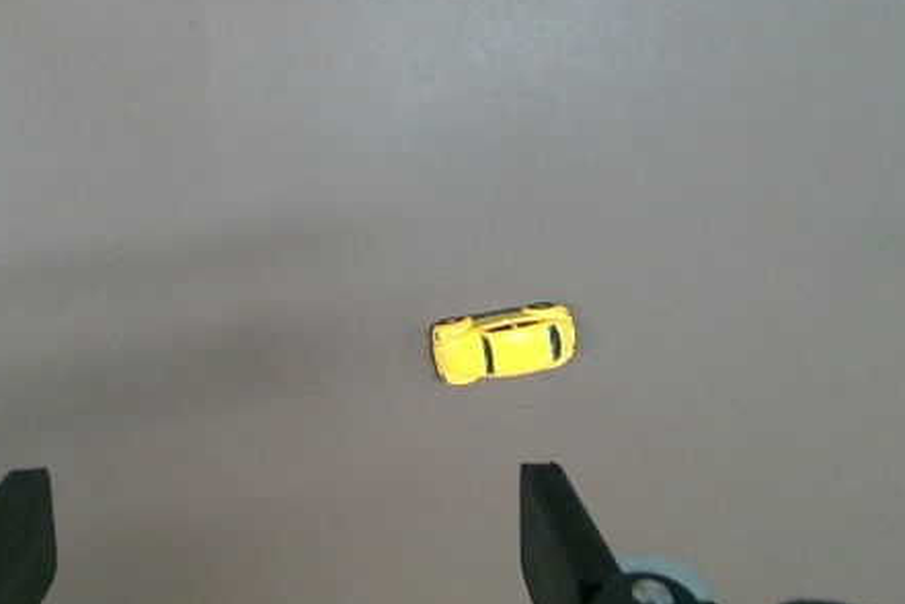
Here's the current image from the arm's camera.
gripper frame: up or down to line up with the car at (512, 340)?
down
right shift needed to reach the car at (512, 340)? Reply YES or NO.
YES
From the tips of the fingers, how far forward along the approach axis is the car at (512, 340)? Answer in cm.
about 39.8 cm
